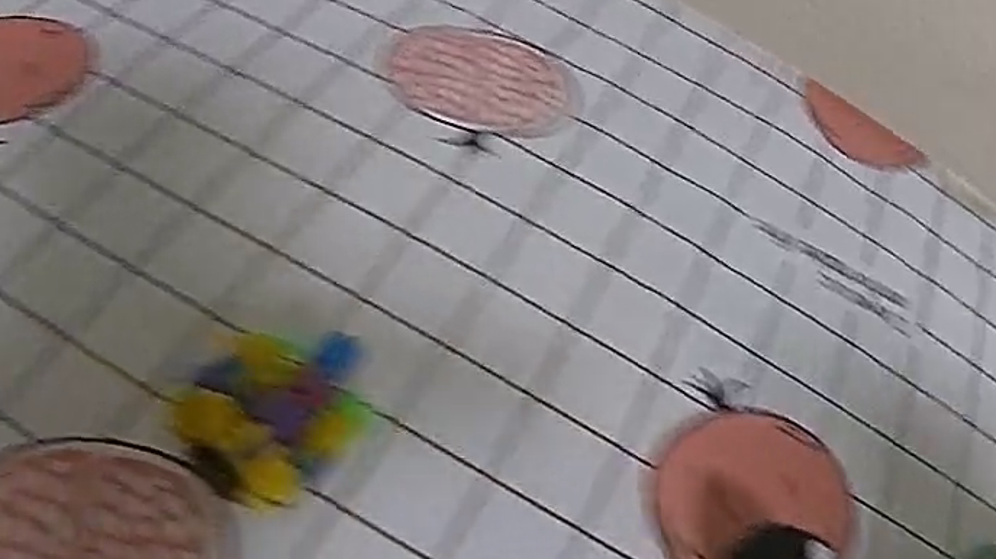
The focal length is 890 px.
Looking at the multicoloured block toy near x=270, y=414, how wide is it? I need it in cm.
Around 4.6 centimetres.
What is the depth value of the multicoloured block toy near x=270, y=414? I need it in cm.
Around 19.0 centimetres.
